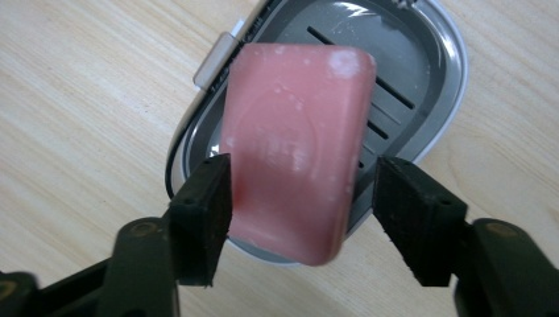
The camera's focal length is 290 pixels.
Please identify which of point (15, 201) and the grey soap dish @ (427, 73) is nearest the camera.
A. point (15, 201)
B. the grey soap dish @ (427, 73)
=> B. the grey soap dish @ (427, 73)
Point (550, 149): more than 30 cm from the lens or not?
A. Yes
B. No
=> B. No
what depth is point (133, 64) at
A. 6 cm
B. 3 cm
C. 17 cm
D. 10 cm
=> C. 17 cm
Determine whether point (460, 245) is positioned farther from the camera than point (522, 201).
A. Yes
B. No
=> B. No
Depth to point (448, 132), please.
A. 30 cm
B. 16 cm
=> B. 16 cm
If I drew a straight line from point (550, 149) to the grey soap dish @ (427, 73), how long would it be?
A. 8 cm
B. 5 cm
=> A. 8 cm
